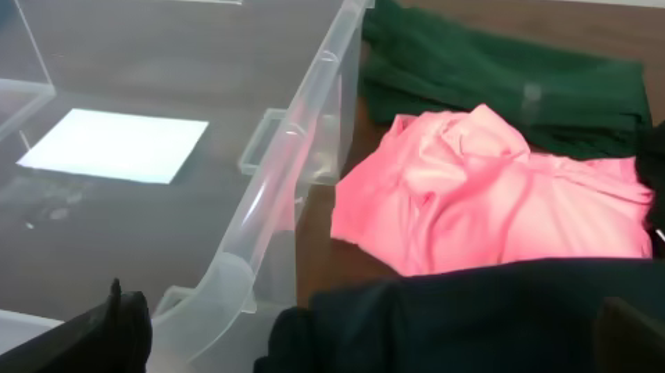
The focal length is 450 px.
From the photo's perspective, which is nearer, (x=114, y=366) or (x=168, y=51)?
(x=114, y=366)

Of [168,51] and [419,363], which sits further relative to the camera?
[168,51]

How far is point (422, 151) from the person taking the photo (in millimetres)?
287

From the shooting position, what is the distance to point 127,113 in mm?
377

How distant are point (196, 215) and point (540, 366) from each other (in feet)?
0.71

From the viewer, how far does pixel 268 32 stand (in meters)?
0.32

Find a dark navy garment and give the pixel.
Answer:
(514, 337)

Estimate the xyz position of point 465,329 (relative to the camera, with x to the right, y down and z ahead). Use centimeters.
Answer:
(5.6, 6.0, 18.7)

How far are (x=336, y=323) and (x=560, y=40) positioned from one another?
40.7cm

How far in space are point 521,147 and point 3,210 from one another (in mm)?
343

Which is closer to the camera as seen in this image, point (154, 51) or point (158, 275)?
point (158, 275)

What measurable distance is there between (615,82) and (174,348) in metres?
0.38

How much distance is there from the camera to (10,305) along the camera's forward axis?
0.26 m

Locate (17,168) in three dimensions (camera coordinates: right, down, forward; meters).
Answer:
(-0.224, -0.013, 0.339)

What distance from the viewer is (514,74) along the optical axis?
0.36 m

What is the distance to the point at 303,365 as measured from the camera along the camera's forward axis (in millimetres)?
183

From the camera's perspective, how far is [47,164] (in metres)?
0.34

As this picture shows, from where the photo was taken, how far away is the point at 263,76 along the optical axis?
1.134 ft
